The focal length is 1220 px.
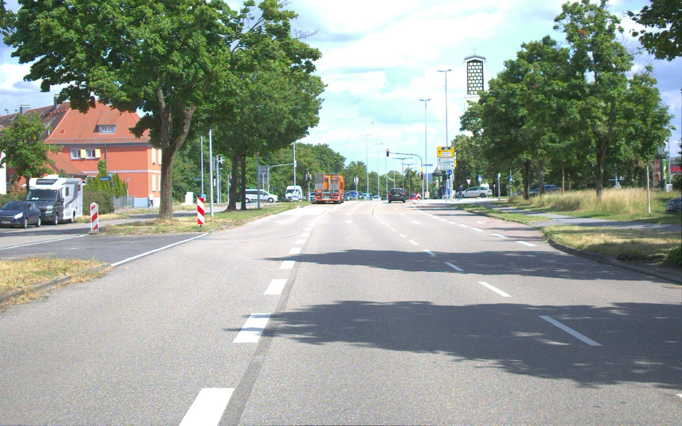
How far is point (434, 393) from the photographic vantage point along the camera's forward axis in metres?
9.71

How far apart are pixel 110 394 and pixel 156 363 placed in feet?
5.87

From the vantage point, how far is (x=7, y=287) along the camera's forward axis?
17749mm

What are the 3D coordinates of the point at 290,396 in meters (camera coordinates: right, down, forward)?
(-0.38, 1.44, 9.39)

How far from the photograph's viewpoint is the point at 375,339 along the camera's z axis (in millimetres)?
13255

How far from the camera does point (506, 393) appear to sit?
384 inches

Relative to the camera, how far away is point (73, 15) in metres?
47.7

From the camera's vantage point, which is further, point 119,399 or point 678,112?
point 678,112

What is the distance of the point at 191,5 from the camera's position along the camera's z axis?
4865 centimetres

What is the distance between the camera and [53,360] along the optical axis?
1159 cm

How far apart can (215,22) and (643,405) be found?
40.6m

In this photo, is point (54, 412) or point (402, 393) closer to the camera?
point (54, 412)

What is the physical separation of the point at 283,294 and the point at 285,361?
7.51 m

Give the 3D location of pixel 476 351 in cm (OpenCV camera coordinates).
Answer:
(138, 143, 1218)

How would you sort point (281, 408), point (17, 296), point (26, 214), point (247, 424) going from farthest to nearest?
point (26, 214) > point (17, 296) > point (281, 408) > point (247, 424)

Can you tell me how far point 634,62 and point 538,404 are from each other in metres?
66.3

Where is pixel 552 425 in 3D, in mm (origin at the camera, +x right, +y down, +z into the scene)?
(1472, 1482, 8368)

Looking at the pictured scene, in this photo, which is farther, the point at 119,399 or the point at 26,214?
the point at 26,214

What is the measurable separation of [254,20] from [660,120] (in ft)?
71.2

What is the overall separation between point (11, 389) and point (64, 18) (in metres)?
39.9

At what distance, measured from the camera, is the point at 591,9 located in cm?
7397

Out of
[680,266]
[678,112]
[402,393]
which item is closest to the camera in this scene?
[402,393]

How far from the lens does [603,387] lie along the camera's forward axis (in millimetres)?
10040
